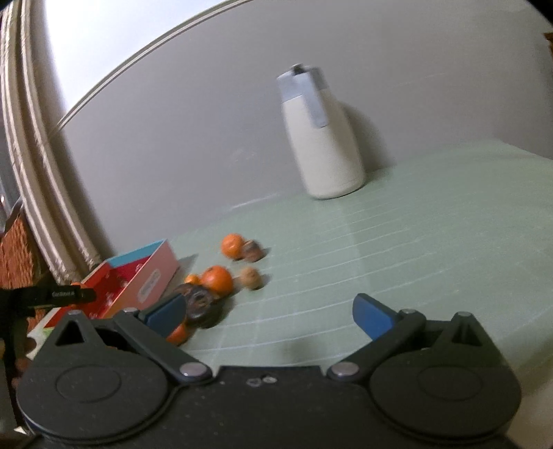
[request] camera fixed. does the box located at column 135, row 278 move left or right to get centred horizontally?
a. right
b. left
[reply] a
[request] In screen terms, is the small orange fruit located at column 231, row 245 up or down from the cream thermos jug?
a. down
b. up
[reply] a
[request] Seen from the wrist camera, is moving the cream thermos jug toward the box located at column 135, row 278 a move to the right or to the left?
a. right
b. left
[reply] b
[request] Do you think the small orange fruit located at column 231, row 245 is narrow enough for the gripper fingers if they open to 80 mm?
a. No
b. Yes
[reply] b
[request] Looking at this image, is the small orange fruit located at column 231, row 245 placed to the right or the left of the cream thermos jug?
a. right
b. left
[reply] b
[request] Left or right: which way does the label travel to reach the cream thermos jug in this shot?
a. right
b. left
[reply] a
